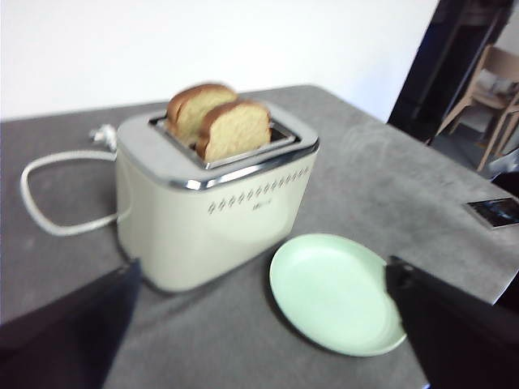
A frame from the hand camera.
How far must the arm move sideways so the gripper is aligned with the bread at 236,130?
(1) left: 3.4 cm
(2) right: 3.4 cm
(1)
How much reach is still needed along the approach axis to get level with the toaster at 212,211?
(1) 39.8 cm
(2) 24.9 cm
(3) 63.7 cm
(4) 15.6 cm
(2)
How far should you strafe to line up with the toaster at 212,211?
(1) left: 5.7 cm
(2) right: 5.7 cm
(1)
